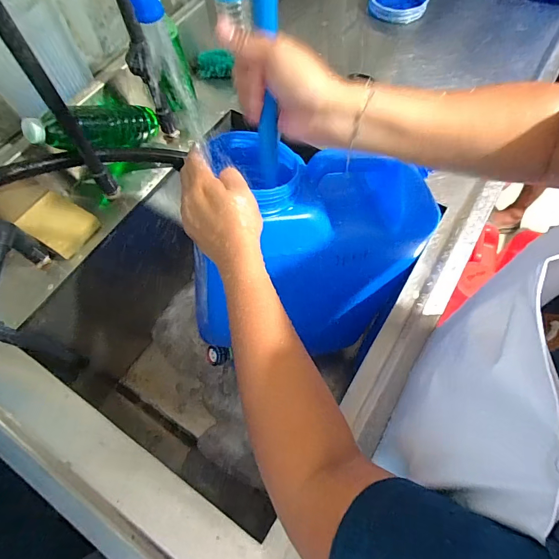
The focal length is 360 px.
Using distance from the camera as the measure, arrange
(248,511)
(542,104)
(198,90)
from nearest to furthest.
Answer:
(542,104) < (248,511) < (198,90)

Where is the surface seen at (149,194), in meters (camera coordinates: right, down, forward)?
(-0.222, -0.146, 0.621)

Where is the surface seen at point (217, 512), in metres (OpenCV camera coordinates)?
(-0.069, 0.257, 0.400)

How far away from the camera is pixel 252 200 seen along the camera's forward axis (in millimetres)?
358

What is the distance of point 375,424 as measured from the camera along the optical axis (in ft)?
1.401

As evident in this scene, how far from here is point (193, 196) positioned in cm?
36.2

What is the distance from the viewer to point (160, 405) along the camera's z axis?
76.5 cm

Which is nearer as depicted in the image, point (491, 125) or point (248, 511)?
point (491, 125)

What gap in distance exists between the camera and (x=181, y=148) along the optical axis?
0.656 meters

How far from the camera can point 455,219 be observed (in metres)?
0.553

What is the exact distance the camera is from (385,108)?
315 mm

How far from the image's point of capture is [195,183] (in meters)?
0.362

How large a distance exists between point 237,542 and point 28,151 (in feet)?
1.871

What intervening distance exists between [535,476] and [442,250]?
1.355ft

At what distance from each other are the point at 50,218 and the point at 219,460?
51.1cm

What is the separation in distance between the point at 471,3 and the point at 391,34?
0.599ft

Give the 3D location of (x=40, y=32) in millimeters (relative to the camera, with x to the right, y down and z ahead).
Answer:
(-326, -337, 494)

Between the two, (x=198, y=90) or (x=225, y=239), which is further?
(x=198, y=90)

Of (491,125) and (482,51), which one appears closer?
(491,125)

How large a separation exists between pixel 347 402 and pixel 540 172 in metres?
0.318

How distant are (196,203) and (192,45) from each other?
500 mm

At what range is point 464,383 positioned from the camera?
212mm

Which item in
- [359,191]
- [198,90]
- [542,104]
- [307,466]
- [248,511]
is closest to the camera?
[307,466]
